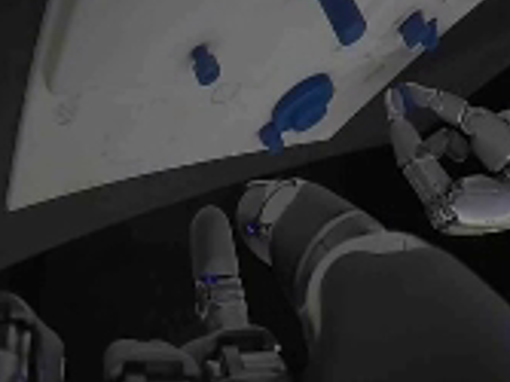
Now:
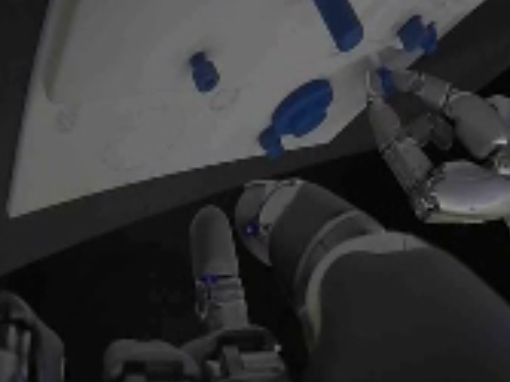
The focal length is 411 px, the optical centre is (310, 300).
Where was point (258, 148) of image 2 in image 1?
[258, 143]
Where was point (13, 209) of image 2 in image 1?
[12, 202]
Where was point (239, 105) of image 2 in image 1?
[240, 99]
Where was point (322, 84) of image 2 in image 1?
[323, 79]
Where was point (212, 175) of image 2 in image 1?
[212, 170]
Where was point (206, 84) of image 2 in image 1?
[207, 77]
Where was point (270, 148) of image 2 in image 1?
[270, 143]
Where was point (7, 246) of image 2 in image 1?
[6, 239]
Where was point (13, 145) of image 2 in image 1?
[13, 137]
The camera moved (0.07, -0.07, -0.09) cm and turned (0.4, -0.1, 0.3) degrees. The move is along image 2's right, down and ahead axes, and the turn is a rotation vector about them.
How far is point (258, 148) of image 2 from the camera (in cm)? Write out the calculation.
In image 1: (258, 143)
Lens distortion: too large to triangulate
Depth ~ 38.5 cm
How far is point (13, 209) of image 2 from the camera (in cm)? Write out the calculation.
In image 1: (12, 202)
Lens distortion: too large to triangulate
Depth ~ 21.7 cm
